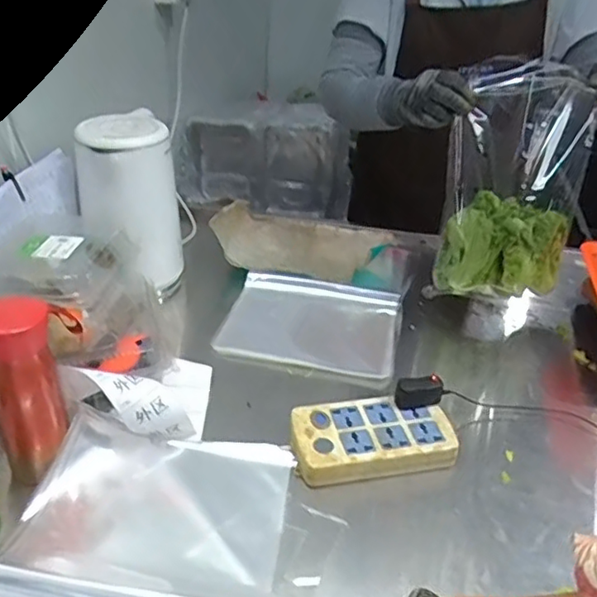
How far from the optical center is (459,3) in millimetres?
978

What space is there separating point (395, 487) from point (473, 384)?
0.260m

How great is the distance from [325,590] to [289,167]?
1.027 metres

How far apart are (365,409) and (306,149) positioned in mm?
819

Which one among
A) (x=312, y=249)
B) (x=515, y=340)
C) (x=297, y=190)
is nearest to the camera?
(x=515, y=340)

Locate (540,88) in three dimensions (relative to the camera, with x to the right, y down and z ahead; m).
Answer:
(0.315, -0.273, 0.791)

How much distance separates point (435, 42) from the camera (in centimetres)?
108.4

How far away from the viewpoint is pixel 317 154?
138.8 centimetres

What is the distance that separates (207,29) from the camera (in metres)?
1.844

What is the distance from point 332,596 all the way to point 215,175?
104.3 centimetres

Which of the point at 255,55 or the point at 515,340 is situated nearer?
the point at 515,340

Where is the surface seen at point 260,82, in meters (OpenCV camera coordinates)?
(-0.118, -0.679, 1.909)

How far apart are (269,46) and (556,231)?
121.6 centimetres

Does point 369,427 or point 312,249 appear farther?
point 312,249

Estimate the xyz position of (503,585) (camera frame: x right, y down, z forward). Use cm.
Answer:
(19.2, 27.0, 57.2)

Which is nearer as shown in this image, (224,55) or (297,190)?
(297,190)

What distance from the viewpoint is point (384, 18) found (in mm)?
1073

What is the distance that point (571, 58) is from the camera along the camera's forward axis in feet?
3.434

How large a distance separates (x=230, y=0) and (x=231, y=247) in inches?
41.81

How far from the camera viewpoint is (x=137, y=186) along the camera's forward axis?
2.786 feet

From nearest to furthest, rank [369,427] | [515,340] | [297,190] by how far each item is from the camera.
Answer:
[369,427], [515,340], [297,190]

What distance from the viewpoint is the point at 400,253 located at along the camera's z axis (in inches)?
43.78

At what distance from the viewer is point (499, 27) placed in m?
1.012
